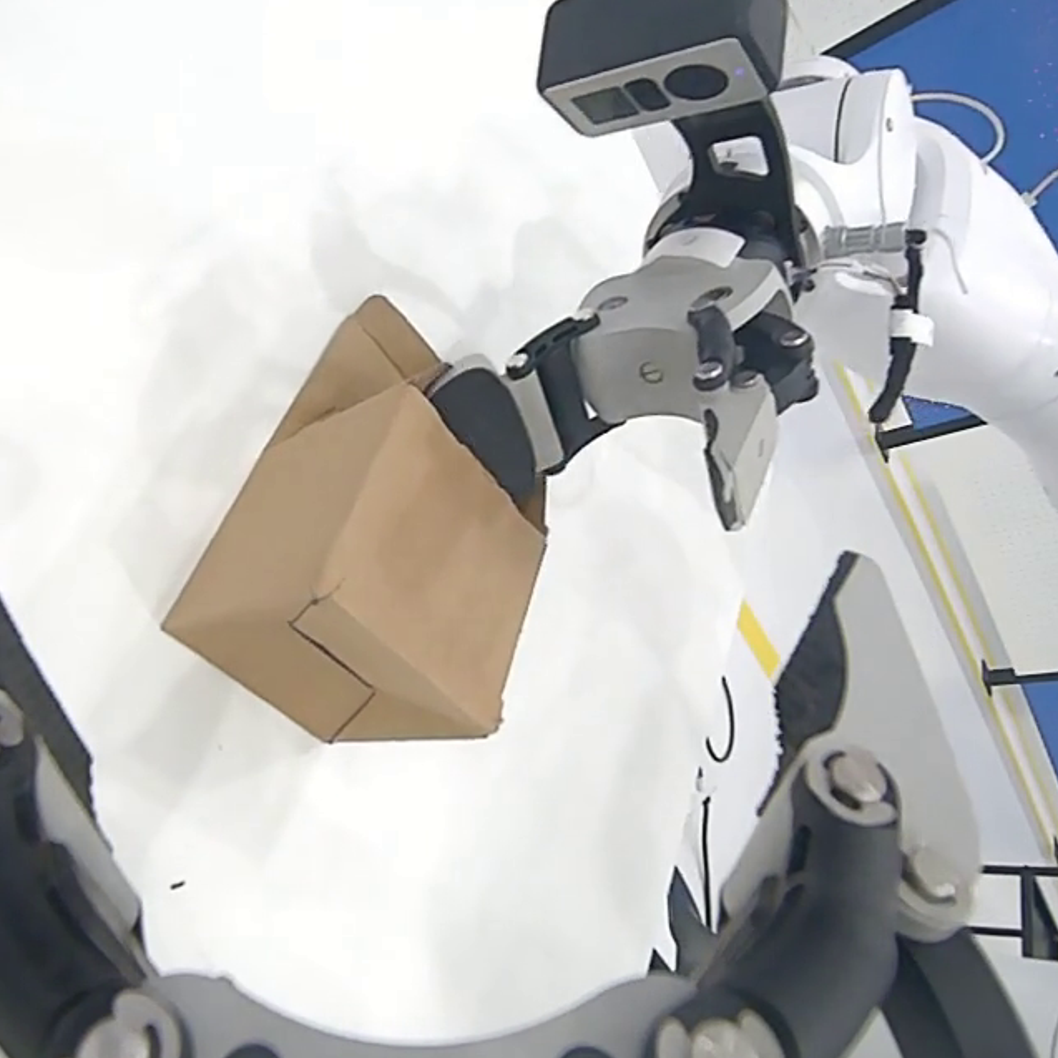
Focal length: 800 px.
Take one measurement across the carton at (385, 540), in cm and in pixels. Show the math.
Actual size ~ 10.9 cm
Edge pixels: (256, 461), (522, 624)
Size in pixels = sqrt((522 - 256)**2 + (624 - 461)**2) = 312 px
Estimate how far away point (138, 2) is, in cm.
29.7
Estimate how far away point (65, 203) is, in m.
0.26
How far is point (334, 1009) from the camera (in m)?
0.27
